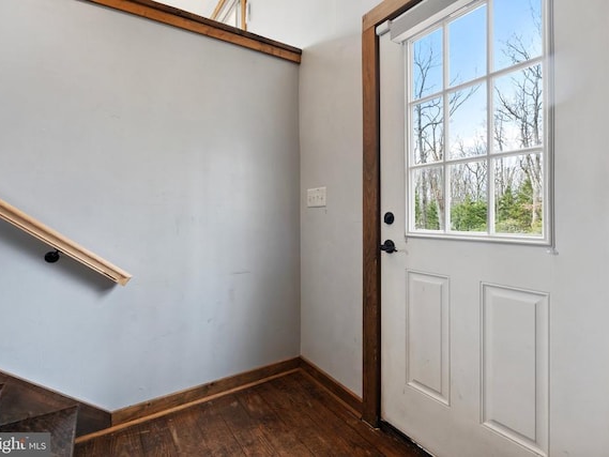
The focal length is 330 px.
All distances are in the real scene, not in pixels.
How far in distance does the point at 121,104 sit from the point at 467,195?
1.60 metres

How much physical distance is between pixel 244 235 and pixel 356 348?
0.89 m

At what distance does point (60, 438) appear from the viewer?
52.5 inches

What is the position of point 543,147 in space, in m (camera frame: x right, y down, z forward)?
(0.73, -0.25, 0.96)

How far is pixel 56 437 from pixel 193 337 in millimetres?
641

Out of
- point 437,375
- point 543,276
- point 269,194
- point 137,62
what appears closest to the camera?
point 543,276

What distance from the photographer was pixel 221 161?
6.10 feet

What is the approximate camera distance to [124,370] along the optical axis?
5.34 feet

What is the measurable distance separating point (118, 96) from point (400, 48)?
4.33 feet

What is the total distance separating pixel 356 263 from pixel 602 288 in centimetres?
98

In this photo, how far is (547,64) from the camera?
0.94 metres

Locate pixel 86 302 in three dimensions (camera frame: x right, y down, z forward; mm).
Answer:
(-998, 339, 1545)

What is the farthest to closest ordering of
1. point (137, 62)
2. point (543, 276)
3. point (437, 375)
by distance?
point (137, 62)
point (437, 375)
point (543, 276)

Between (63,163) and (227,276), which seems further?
(227,276)

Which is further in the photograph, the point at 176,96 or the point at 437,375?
the point at 176,96

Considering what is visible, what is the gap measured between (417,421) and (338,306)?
653 mm

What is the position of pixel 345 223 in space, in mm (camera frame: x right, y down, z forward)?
(220, -28, 1745)

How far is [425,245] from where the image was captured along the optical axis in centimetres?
133

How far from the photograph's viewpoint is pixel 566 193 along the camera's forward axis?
0.91 meters

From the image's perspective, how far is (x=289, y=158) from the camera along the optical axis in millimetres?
2086

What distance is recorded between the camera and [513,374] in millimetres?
1054

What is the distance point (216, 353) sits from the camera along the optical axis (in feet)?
6.12

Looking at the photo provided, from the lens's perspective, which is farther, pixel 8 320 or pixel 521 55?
pixel 8 320
